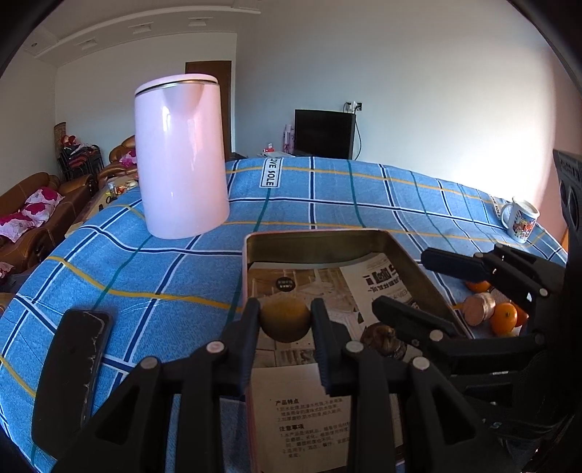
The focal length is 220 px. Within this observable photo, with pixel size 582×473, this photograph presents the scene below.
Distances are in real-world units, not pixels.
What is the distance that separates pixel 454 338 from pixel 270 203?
1.099 ft

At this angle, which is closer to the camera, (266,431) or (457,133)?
(266,431)

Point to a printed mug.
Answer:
(522, 218)

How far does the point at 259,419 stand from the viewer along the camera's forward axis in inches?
4.24

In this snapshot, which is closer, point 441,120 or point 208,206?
point 208,206

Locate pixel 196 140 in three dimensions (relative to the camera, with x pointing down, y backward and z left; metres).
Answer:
(-0.133, -0.233, 0.108)

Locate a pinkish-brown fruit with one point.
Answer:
(478, 309)

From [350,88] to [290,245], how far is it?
1877 millimetres

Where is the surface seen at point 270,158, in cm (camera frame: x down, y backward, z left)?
(-18.5, -42.9, 3.0)

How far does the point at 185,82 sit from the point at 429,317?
304 mm

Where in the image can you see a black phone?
(73, 370)

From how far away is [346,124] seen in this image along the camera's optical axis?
4.669ft

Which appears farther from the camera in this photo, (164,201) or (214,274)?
(164,201)

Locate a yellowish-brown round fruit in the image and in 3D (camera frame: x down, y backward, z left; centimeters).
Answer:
[285, 320], at (3.4, -10.4, 0.0)

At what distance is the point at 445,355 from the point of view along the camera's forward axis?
0.070m

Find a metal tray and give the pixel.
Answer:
[401,253]

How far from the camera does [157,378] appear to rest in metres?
0.056

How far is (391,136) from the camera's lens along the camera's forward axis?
131.7 cm

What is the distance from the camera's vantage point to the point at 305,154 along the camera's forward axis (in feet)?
6.472

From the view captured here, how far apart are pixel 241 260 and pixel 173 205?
119 mm

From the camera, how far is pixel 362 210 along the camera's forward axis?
14.28 inches

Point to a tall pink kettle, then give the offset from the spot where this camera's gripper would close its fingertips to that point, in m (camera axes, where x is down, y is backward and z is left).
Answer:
(180, 156), offset (-0.146, -0.101, 0.126)

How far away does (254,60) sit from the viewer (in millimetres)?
2496
